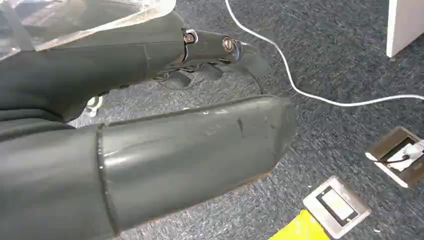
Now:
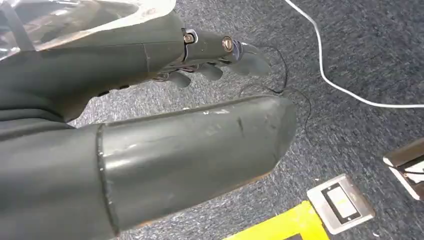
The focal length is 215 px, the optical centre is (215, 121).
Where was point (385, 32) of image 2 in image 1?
[340, 40]
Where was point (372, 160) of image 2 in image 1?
[356, 157]
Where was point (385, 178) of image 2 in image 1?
[372, 172]
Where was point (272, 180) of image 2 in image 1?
[268, 196]
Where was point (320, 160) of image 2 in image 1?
[309, 166]
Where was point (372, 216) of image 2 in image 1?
[369, 212]
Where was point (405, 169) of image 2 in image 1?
[388, 160]
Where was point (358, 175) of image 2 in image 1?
[346, 175]
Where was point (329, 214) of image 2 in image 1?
[329, 219]
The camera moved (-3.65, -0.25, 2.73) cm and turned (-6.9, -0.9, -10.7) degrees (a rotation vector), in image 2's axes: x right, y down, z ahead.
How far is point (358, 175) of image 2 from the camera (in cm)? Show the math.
Same point in image 1: (346, 175)
Lens distortion: small
Corrected for the turn = (346, 175) rotated by (6.9, 0.9, 10.7) degrees = (337, 172)
Shift in x = 337 - 358 = -21 px
Pixels from centre = 337 - 215 = 122 px
Depth = (focal length × move right - pixels from centre × move ahead) / shift = (215 × (-3.65) - 122 × 2.73) / (-21) = (-784.75 - 333.06) / (-21) = -1117.81 / (-21) = 53.2 cm
